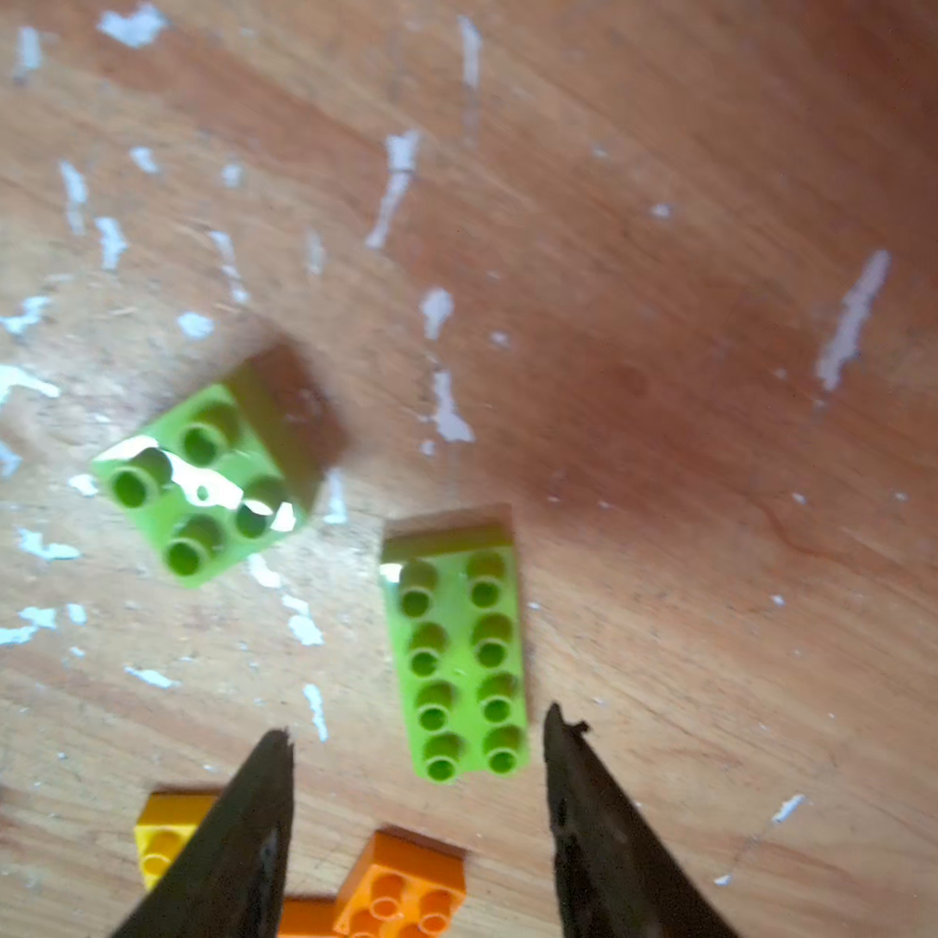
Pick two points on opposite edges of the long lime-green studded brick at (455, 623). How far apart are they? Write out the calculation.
Physical size ≈ 6.6 cm
Edges: (442, 522), (474, 771)
Size in the image = √((474 − 442)² + (771 − 522)²) = 251 px
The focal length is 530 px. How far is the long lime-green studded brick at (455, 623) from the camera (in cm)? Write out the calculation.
Depth = focal length × physical size ÷ size in the image = 530 × 6.6 ÷ 251 = 13.9 cm
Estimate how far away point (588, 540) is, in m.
0.132
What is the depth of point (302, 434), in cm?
12.1
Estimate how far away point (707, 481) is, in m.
0.127
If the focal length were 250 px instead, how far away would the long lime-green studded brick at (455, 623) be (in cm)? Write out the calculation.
Depth = focal length × physical size ÷ size in the image = 250 × 6.6 ÷ 251 = 6.6 cm
